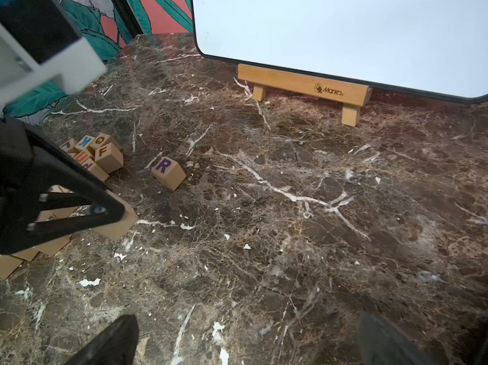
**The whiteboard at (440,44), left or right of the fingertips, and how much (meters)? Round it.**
Right by 0.19 meters.

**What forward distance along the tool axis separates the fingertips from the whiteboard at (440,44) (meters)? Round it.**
About 0.20 meters.

